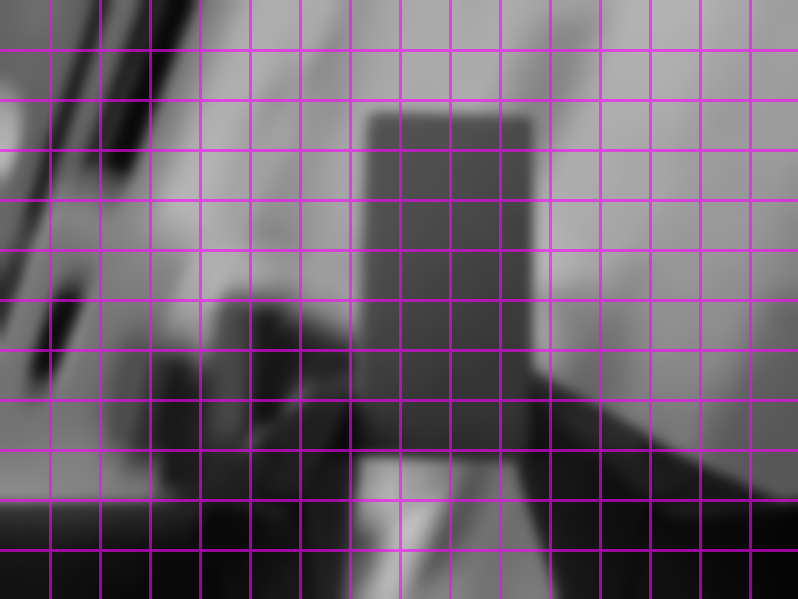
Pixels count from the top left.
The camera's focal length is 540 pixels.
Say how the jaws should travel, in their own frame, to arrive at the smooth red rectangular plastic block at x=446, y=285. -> 0.0 centimetres right, 2.8 centimetres up, 1.3 centimetres back.
